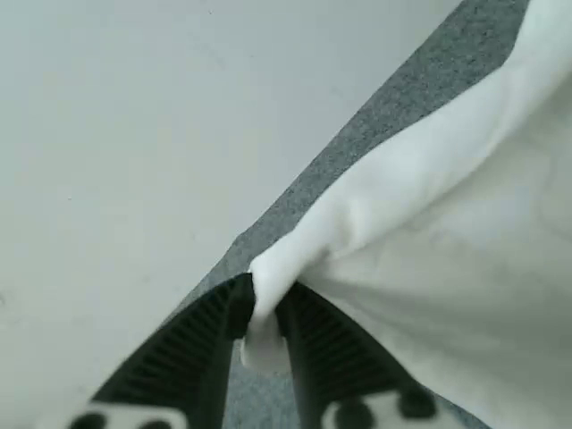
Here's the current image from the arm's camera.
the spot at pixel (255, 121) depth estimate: 401 millimetres
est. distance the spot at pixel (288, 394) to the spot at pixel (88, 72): 312 millimetres
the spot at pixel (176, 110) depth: 368 millimetres
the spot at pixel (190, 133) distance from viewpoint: 386 millimetres
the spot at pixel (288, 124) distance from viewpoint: 416 millimetres
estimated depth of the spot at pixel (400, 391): 75 millimetres
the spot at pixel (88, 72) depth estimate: 330 millimetres
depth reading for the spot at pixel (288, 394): 338 millimetres
